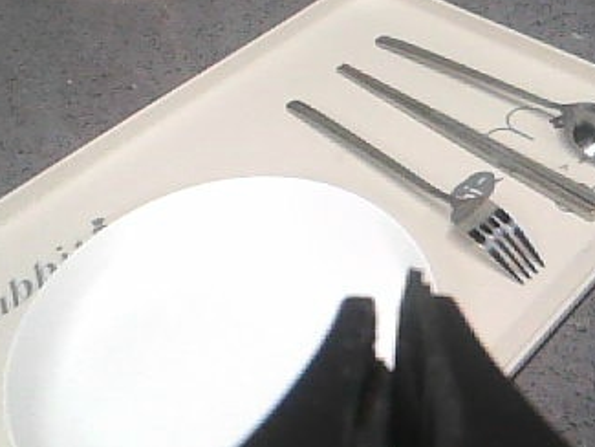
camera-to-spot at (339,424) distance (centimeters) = 9
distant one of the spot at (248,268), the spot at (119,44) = spot at (119,44)
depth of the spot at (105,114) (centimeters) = 55
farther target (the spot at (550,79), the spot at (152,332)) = spot at (550,79)
